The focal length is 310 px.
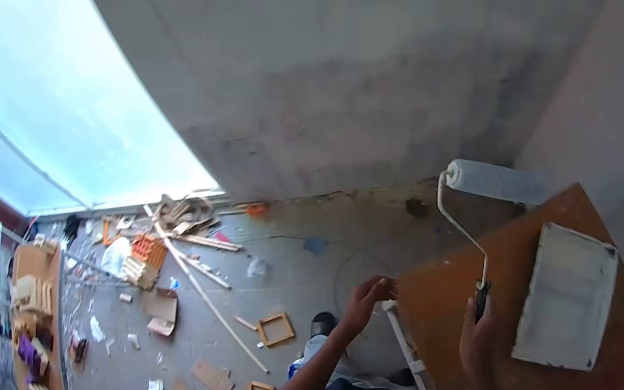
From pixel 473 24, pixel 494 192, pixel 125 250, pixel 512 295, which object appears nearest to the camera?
pixel 494 192

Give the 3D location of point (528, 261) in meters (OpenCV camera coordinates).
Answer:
(0.521, 0.178, 0.599)

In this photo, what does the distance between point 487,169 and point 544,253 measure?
0.340m

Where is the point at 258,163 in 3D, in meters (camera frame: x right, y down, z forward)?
(-0.252, -0.147, 1.421)

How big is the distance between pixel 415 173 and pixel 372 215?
1.075ft

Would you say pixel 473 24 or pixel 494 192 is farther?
pixel 473 24

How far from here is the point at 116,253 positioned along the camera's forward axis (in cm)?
170.1

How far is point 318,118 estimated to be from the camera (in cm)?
116.5

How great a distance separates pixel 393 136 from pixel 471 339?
103.0cm

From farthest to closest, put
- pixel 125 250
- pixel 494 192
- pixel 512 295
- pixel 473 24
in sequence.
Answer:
pixel 125 250 > pixel 473 24 > pixel 512 295 > pixel 494 192

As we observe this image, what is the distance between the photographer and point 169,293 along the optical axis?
1.602 metres

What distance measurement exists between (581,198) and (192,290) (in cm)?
183.8

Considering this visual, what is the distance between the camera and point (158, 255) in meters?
1.646

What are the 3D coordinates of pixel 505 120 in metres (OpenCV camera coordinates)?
(0.894, -0.342, 1.184)

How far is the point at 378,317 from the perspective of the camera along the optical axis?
1409mm

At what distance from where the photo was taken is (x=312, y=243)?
162.1 cm

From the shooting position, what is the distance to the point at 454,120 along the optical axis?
1.233 m

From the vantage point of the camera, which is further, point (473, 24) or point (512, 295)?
point (473, 24)

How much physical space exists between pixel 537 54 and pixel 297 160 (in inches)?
45.06

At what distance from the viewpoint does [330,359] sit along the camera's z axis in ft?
1.608

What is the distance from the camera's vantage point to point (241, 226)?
169.1 cm

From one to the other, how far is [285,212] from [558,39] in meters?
1.567
